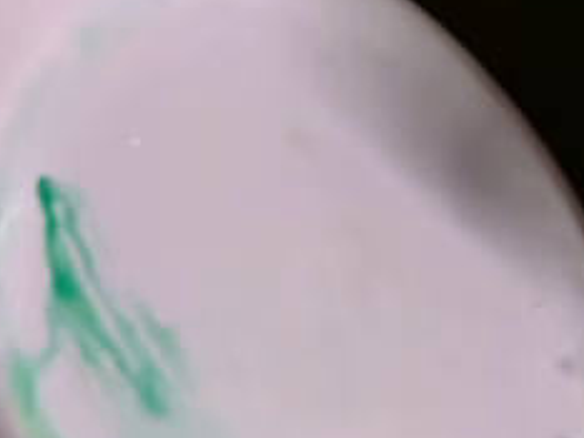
**Question:** Depth comparison between the spot at [6, 421] and the spot at [397, 309]: which is farther?
[a] the spot at [6, 421]
[b] the spot at [397, 309]
**Answer:** [a] the spot at [6, 421]

**Question:** Let me know the depth of the spot at [462, 361].
[a] 10.3 cm
[b] 35.1 cm
[c] 23.3 cm
[d] 15.5 cm
**Answer:** [d] 15.5 cm

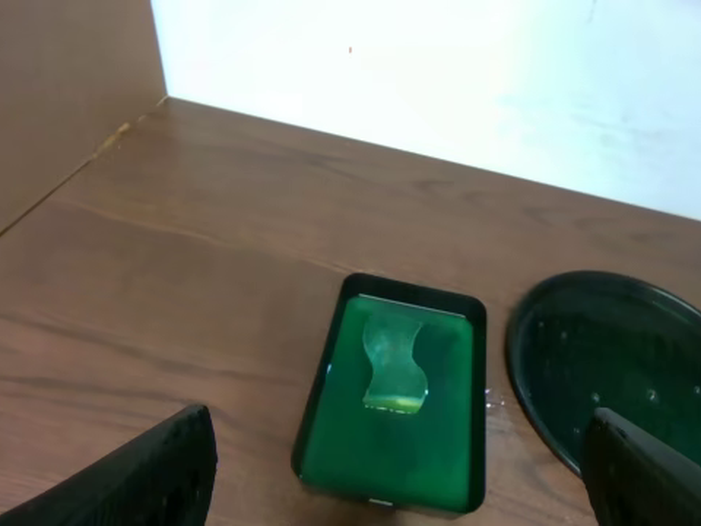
**Question:** Depth comparison between the spot at [237, 85] and the spot at [586, 37]: which is farther?
[a] the spot at [586, 37]
[b] the spot at [237, 85]
**Answer:** [b] the spot at [237, 85]

**Question:** Let me know the depth of the spot at [501, 225].
[a] 22.0 cm
[b] 51.4 cm
[c] 78.5 cm
[d] 33.6 cm
**Answer:** [c] 78.5 cm

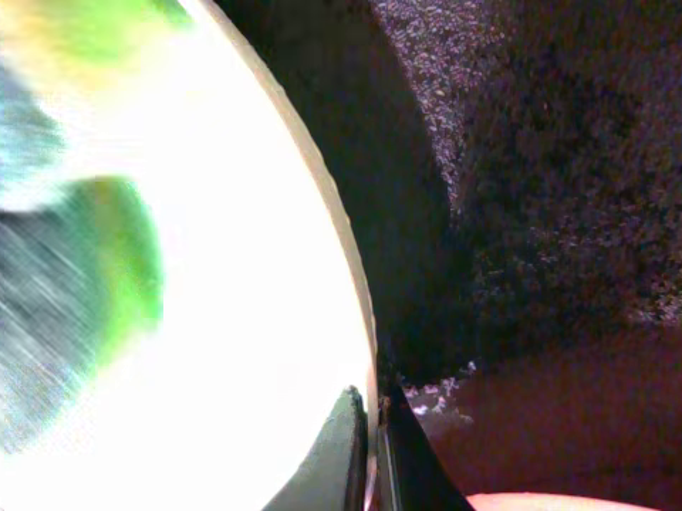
**Question:** Depth comparison between the spot at [355, 44] and the spot at [165, 195]: which is farther?
[a] the spot at [165, 195]
[b] the spot at [355, 44]
**Answer:** [a] the spot at [165, 195]

**Question:** Let me know the depth of the spot at [498, 456].
[a] 2.7 cm
[b] 9.4 cm
[c] 5.0 cm
**Answer:** [b] 9.4 cm

